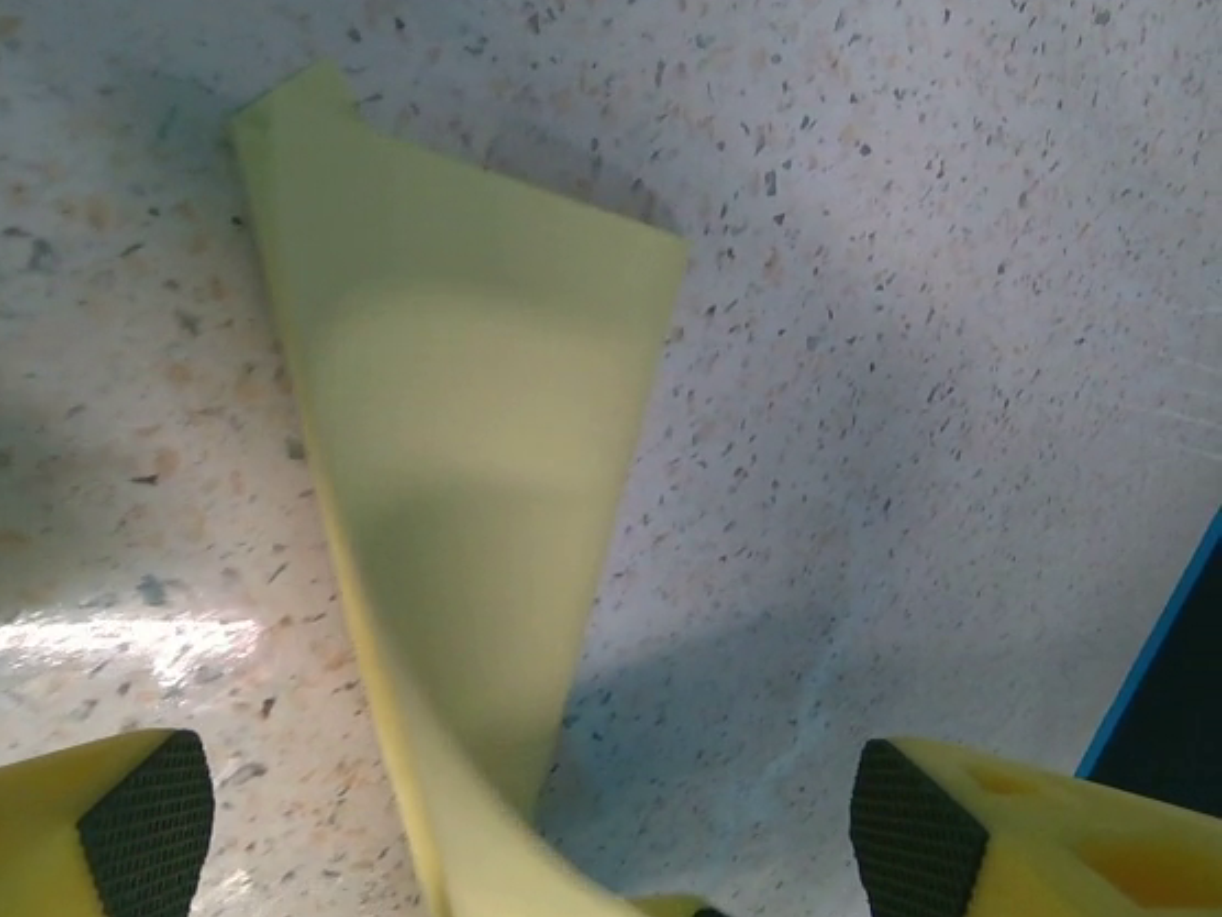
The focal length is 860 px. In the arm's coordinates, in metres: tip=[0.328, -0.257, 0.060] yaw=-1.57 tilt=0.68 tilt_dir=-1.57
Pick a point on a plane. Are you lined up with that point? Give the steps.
Plane: at (475, 482)
Spot straight below the gripper: (328, 574)
Gap right in the image ≈ 0.025 m
Gap up in the image ≈ 0.008 m
Image right, in the arm's axes = (cos(yaw), sin(yaw)) = (cos(-1.57), sin(-1.57)) = (0.001, -1.000)
Image up, in the arm's axes = (-sin(yaw), cos(yaw)) = (1.000, 0.001)
Move = gap right × image right + gap up × image up = 0.025 × (0.001, -1.000) + 0.008 × (1.000, 0.001) = (0.008, -0.025) m
New position = tip + move = (0.328, -0.257) + (0.008, -0.025) = (0.336, -0.282) m
Distance to move = √(0.008² + (-0.025)²) = 0.026 m
Lined up (within 0.02 m)? 0.026 ≥ 0.02, so no
